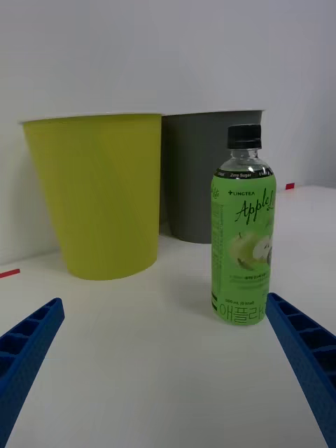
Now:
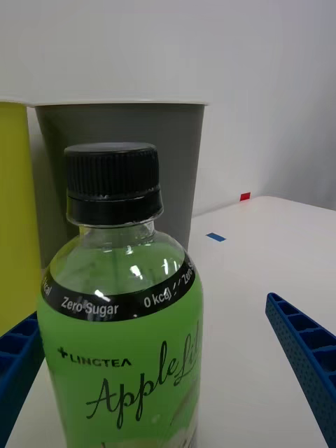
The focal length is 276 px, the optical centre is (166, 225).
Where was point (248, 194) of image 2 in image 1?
[293, 184]
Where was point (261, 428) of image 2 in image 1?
[302, 291]
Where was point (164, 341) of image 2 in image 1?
[265, 188]
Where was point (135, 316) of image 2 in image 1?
[254, 178]
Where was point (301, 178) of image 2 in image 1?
out of view
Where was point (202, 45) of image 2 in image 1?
[255, 67]
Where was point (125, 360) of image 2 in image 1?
[253, 192]
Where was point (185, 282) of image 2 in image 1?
[270, 172]
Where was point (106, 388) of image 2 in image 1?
[244, 205]
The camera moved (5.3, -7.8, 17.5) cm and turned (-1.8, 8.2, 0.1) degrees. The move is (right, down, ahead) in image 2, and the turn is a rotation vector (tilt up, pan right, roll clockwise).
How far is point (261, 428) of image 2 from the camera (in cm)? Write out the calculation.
In image 1: (302, 291)
Lens distortion: small
Without the rotation = (302, 291) rotated by (1.8, -8.2, -0.1) degrees = (255, 278)
Disparity in y = 278 − 428 = -150 px
Pixels from centre = 278 − 225 = 53 px
Depth = (focal length × move down − pixels from centre × move ahead) ÷ disparity = (276 × (-7.8) − 53 × 17.5) ÷ (-150) = (-2152.8 − 927.5) ÷ (-150) = -3080.3 ÷ (-150) = 20.5 cm
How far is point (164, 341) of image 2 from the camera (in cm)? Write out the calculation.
In image 1: (265, 188)
Lens distortion: small
Without the rotation = (265, 188) rotated by (1.8, -8.2, -0.1) degrees = (223, 181)
Disparity in y = 181 − 341 = -160 px
Pixels from centre = 181 − 225 = -44 px
Depth = (focal length × move down − pixels from centre × move ahead) ÷ disparity = (276 × (-7.8) − (-44) × 17.5) ÷ (-160) = (-2152.8 − (-770)) ÷ (-160) = -1382.8 ÷ (-160) = 8.6 cm
